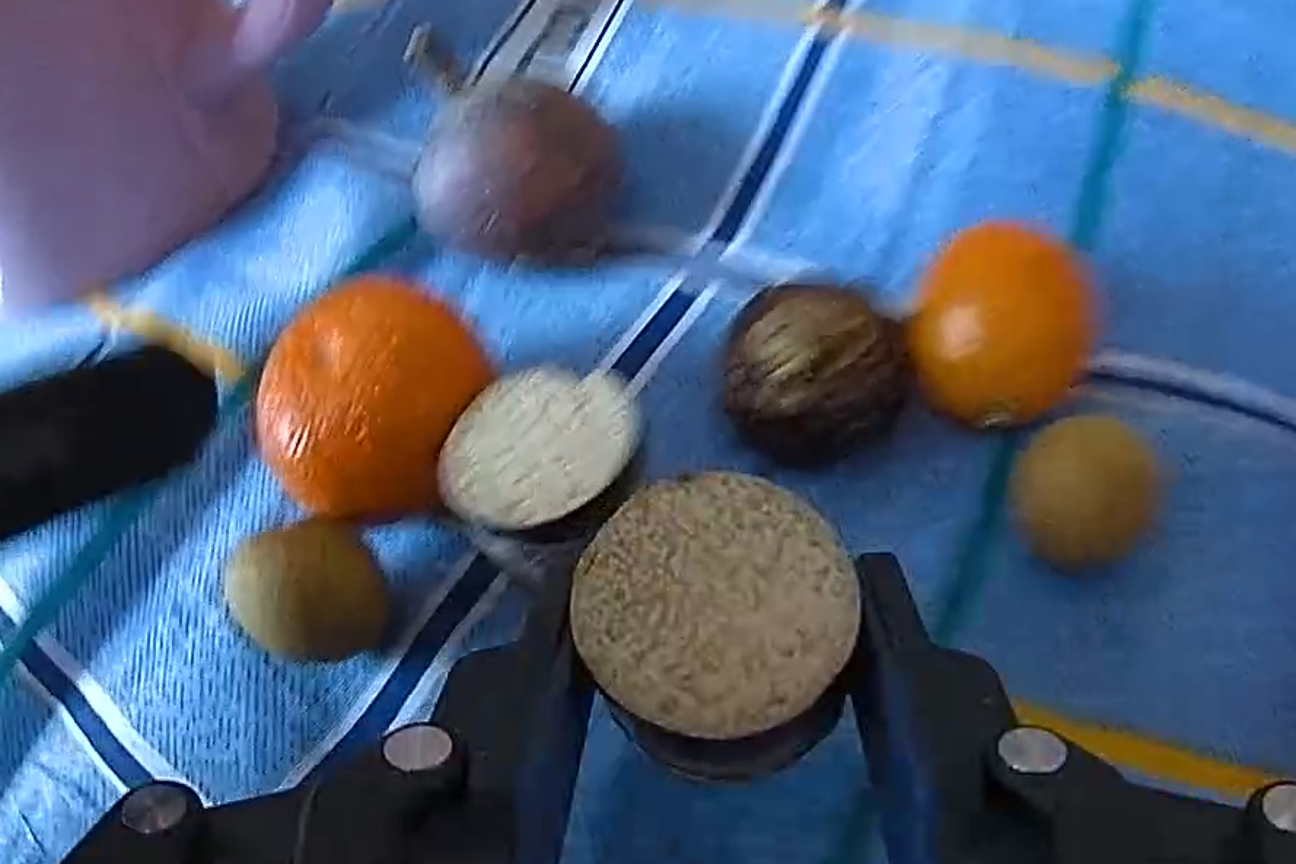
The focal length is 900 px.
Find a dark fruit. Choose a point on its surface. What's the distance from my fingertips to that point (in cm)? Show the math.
Where the fingertips would meet: pixel (721, 593), depth ≈ 12.9 cm
Dark fruit: pixel (814, 364), depth ≈ 15.6 cm
Forward = object depth − fingertip depth = 15.6 − 12.9 = 2.7 cm
Right of the fingertips ≈ 1.6 cm
Down from the fingertips ≈ -3.3 cm
Distance = √(forward² + right² + down²) = √(2.7² + 1.6² + (-3.3)²) = 4.6 cm
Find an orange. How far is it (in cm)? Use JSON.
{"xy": [376, 372], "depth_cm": 14.4}
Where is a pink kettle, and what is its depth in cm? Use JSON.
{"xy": [60, 69], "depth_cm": 19.0}
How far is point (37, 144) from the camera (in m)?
0.20
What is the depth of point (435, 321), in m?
0.15
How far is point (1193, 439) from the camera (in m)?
0.16
